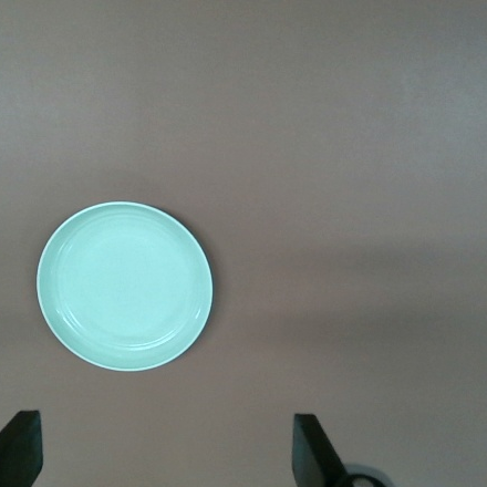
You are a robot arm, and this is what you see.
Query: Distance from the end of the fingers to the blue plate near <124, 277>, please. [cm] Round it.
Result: Something like 35 centimeters.
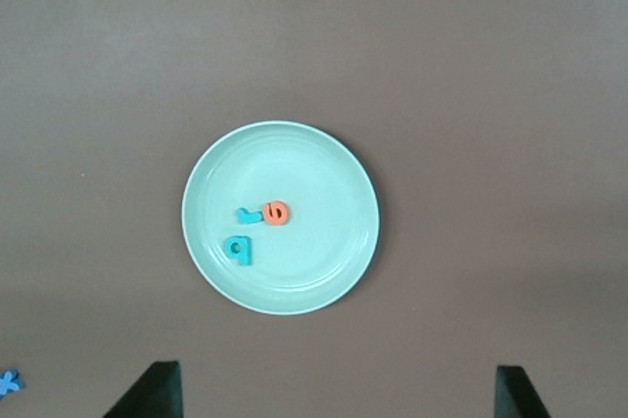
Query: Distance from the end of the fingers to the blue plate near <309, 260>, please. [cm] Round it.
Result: Something like 40 centimeters.
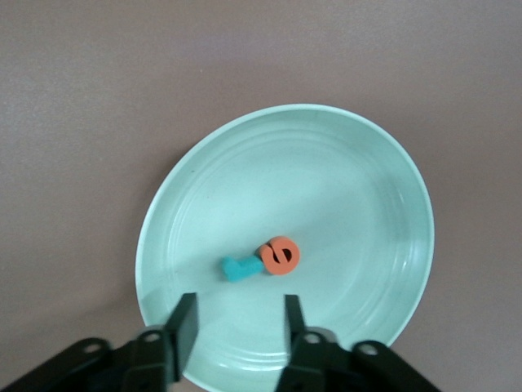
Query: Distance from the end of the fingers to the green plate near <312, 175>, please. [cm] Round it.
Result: Something like 10 centimeters.
